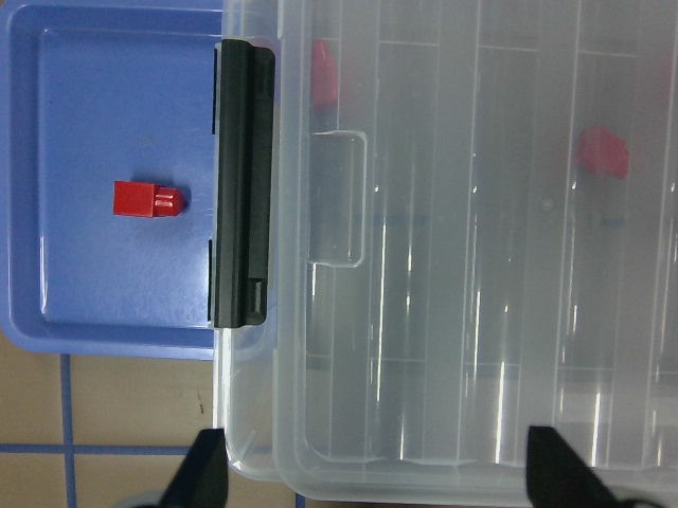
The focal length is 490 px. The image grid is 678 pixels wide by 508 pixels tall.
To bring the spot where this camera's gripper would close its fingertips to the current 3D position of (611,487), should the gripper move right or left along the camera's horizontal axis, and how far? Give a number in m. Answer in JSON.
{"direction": "right", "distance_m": 0.157}

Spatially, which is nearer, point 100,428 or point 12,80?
point 12,80

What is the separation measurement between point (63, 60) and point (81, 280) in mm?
211

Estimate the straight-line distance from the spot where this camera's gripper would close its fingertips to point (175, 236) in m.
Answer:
0.371

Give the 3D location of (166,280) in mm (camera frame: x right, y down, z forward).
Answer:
(-173, 27, 481)

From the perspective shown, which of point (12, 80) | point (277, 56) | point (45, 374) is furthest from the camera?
point (45, 374)

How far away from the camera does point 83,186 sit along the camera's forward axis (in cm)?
47.4

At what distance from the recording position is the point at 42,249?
1.565ft

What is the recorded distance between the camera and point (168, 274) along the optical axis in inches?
18.93

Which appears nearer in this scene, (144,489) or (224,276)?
(224,276)

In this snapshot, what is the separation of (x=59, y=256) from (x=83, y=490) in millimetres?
243

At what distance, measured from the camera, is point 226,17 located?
0.304 meters

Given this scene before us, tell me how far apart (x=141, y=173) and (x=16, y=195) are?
4.44 inches

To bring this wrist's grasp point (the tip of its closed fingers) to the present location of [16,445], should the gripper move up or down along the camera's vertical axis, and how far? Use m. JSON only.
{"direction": "down", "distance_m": 0.137}

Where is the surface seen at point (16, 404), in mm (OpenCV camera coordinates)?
(-331, 153, 493)

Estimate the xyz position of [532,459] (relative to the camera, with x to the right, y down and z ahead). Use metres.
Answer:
(0.055, 0.060, 0.142)

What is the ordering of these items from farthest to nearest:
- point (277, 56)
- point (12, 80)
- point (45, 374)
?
1. point (45, 374)
2. point (12, 80)
3. point (277, 56)

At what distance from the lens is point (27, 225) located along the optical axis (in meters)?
0.464

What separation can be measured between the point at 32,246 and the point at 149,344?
148mm

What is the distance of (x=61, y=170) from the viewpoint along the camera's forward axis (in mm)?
472

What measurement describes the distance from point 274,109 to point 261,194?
54 mm

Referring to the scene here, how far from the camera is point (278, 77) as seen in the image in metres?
0.307

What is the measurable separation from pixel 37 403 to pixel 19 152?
249 mm

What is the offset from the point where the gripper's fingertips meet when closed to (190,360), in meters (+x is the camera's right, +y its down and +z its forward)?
(-0.164, 0.048, 0.328)

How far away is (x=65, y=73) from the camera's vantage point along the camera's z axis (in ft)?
1.524

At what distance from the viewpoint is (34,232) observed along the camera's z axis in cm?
47.1

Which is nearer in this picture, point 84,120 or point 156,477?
point 84,120
